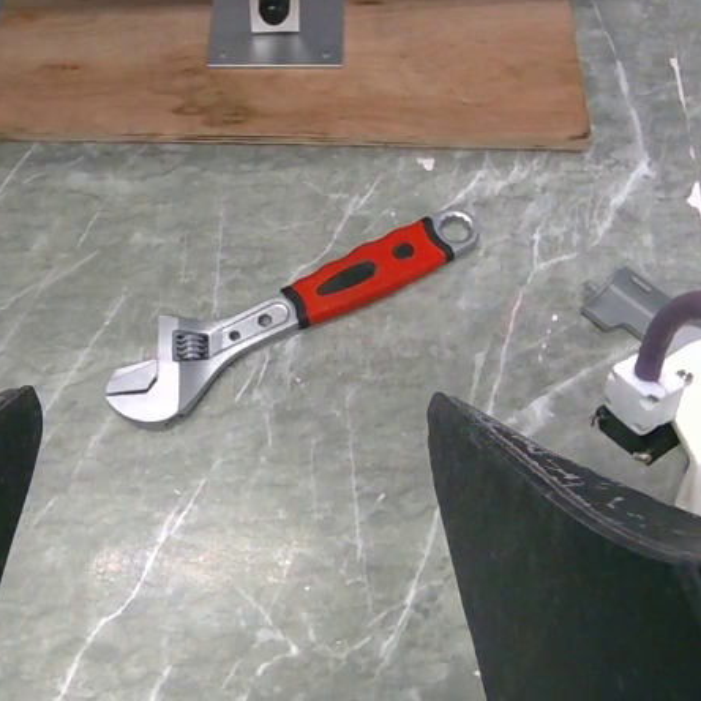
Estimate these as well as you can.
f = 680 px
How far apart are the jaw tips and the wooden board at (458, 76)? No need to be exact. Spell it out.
Forty-two centimetres.

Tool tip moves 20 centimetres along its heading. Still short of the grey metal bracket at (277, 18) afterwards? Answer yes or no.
Yes.

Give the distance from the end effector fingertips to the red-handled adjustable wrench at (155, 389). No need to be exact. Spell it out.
Twenty-six centimetres.

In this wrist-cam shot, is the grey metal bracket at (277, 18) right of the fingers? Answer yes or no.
Yes.

